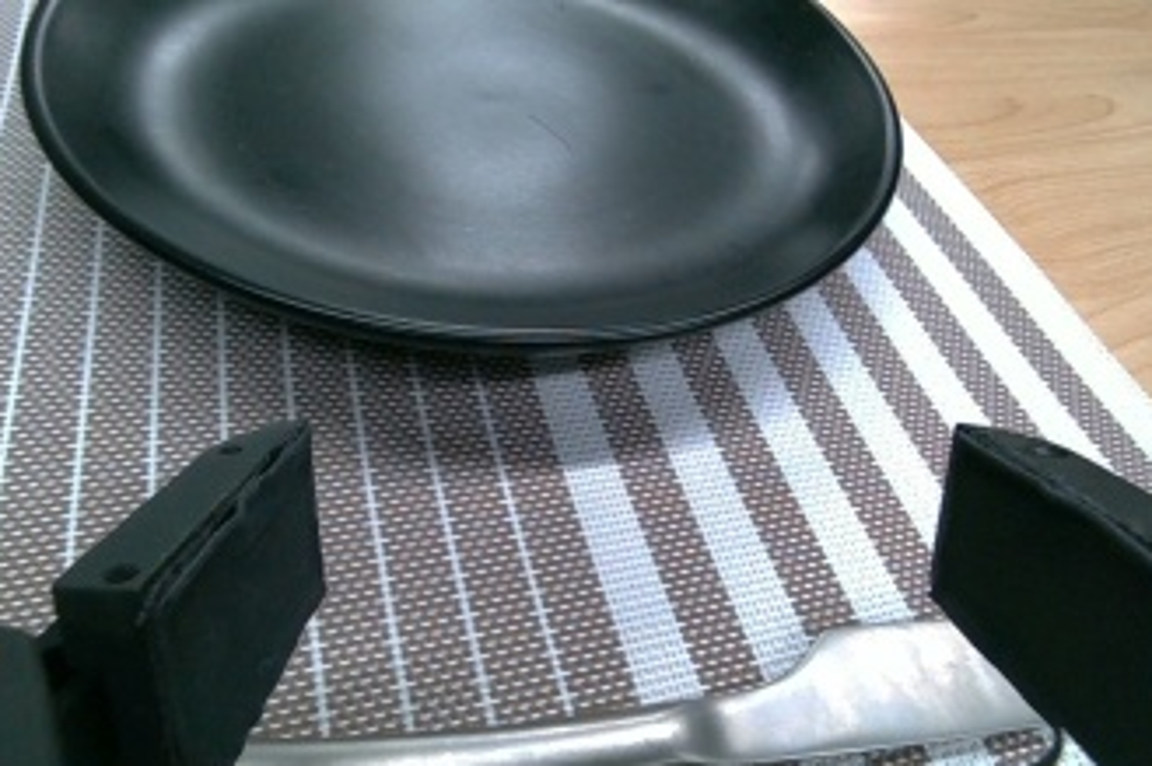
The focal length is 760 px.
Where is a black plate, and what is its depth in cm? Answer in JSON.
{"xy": [526, 176], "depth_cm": 19.7}
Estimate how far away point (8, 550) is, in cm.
12.8
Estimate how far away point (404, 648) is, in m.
0.127
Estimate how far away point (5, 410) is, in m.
0.144
